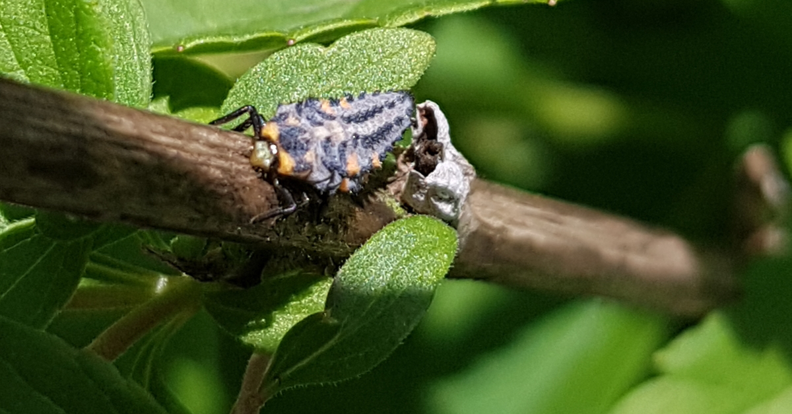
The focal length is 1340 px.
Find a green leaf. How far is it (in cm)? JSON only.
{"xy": [336, 68], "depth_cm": 7.6}
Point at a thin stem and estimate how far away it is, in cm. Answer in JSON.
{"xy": [147, 317], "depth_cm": 7.7}
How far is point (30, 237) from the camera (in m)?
0.070
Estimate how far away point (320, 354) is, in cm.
7.0
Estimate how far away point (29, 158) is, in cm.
5.7
